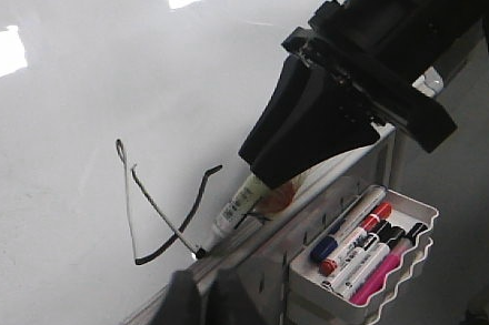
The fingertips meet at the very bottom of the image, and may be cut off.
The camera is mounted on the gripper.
The separation between the fingertips and the whiteboard at <20, 40> measures 278 mm.
